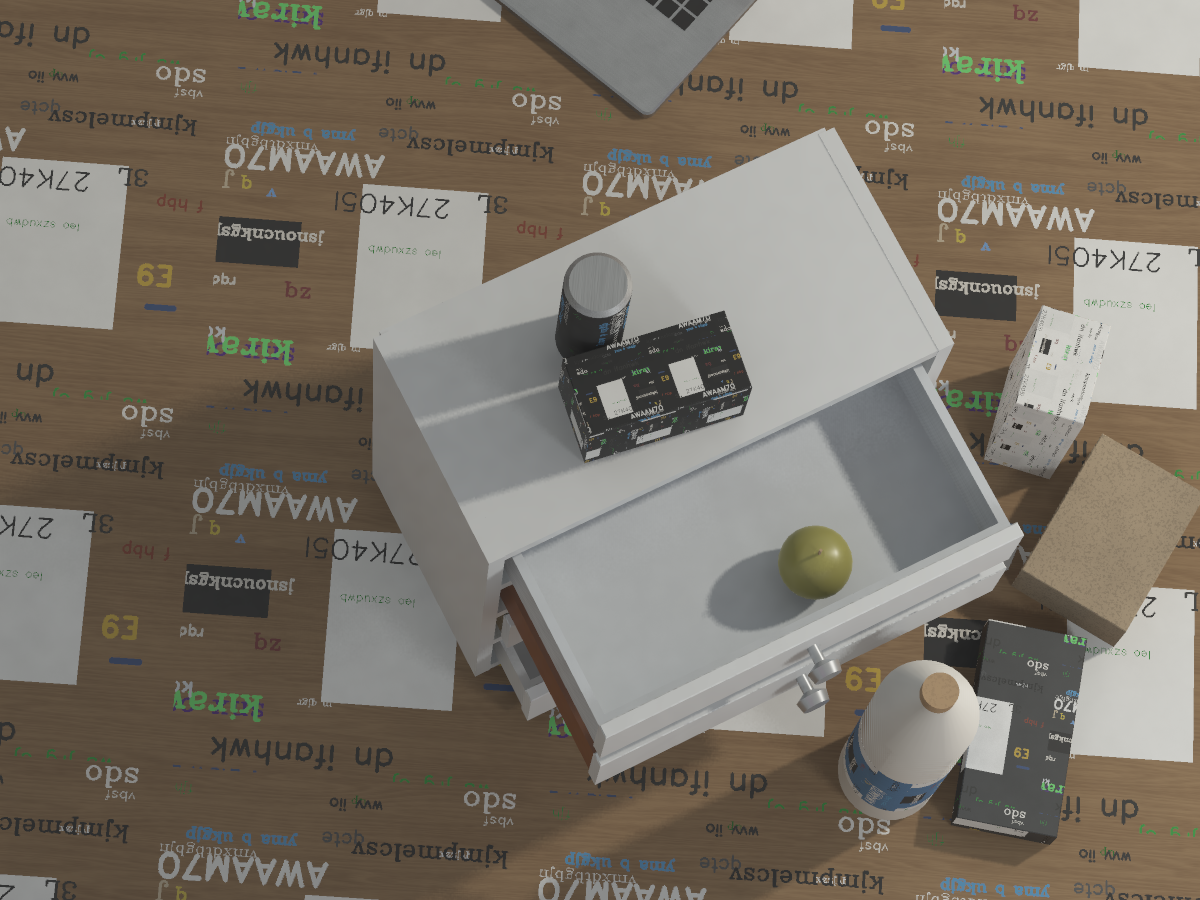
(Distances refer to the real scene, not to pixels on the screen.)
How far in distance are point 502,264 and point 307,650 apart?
401 mm

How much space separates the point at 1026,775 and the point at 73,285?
3.141 feet

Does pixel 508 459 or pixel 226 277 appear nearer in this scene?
pixel 508 459

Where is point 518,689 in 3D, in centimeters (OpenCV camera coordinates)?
(-7.1, 20.8, 316.5)

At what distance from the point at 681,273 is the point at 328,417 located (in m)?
0.476

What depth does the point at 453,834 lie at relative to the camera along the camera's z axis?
10.387ft

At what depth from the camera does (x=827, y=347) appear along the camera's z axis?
2914mm

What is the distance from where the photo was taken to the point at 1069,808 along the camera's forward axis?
3.206 metres

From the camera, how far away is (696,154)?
336.4cm

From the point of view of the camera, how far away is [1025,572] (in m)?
3.209

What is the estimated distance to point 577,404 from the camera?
2.817 meters

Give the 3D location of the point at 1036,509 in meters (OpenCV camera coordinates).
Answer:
(0.393, 0.054, 3.285)

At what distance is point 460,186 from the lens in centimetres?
334.1

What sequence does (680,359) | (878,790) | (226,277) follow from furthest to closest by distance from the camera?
1. (226,277)
2. (878,790)
3. (680,359)

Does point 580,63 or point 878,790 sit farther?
point 580,63

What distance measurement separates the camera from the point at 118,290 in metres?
3.292

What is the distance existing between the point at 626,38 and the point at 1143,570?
687 millimetres
